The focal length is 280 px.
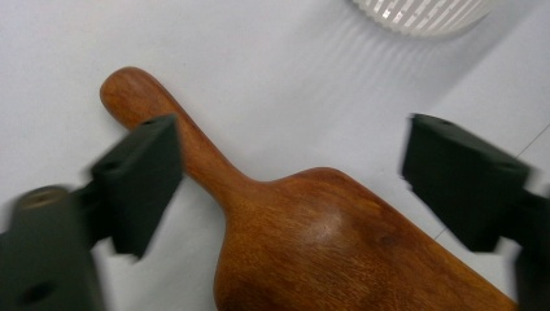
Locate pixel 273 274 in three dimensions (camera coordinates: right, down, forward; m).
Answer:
(0.000, 0.046, 0.107)

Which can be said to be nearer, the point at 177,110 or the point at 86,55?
the point at 177,110

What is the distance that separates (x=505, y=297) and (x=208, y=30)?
196 millimetres

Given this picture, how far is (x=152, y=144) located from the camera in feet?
0.260

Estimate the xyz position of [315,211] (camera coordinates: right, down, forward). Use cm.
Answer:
(1.7, 2.3, 11.5)

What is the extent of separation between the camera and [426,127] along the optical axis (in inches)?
3.44

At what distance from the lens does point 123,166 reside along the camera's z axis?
0.225 feet

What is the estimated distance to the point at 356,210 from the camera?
11.6 centimetres

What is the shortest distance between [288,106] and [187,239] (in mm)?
92

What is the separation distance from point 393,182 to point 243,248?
96mm

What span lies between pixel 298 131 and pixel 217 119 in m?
0.047

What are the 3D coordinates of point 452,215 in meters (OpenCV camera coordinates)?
(0.052, 0.018, 0.082)

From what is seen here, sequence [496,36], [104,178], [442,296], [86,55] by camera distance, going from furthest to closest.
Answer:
1. [496,36]
2. [86,55]
3. [442,296]
4. [104,178]

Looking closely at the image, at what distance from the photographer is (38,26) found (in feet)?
0.543

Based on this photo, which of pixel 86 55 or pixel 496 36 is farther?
pixel 496 36

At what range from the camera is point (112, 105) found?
141 mm

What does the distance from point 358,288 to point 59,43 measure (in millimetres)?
205

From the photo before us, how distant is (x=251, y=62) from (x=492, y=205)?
0.455 feet

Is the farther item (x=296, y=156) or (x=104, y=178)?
(x=296, y=156)

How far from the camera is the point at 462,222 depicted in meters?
0.079

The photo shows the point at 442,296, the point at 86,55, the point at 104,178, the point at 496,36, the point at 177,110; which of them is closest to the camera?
the point at 104,178

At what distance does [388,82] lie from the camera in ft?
0.567

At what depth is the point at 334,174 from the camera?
0.127m
